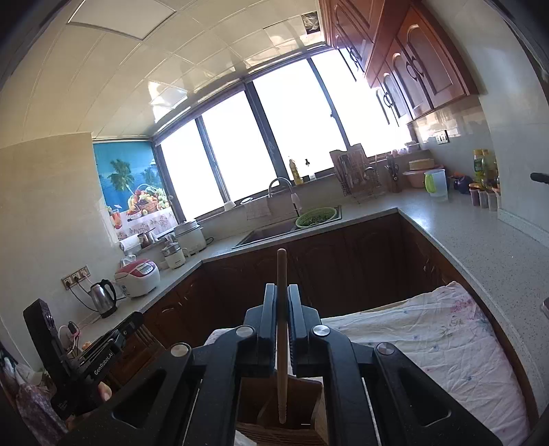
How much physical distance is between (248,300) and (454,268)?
1.396m

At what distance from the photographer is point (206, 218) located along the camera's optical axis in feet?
6.963

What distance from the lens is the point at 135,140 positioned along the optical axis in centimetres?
182.8

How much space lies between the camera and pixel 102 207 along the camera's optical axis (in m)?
1.282

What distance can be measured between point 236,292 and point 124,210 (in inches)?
52.43

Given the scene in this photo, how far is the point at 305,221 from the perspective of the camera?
147.8 cm

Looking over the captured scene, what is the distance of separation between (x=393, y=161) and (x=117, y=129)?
8.266 ft

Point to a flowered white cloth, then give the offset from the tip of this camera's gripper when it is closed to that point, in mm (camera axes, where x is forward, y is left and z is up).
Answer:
(429, 343), offset (182, -310, -187)

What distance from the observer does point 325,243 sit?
126.5 cm

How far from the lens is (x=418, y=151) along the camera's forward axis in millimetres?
1382

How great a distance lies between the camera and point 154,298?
42.32 inches

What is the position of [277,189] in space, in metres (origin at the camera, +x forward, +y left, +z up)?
(1.850, 0.018, 0.408)

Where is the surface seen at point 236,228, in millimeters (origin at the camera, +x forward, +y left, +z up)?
(2019, 408, 70)

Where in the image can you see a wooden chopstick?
(282,343)

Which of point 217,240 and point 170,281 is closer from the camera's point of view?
point 170,281

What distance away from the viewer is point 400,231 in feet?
3.624

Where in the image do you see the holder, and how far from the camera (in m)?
[254,401], 0.249 m

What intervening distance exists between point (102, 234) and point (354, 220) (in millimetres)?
1853

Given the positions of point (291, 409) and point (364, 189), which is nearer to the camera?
point (291, 409)

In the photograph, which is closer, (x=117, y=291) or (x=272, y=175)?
(x=117, y=291)
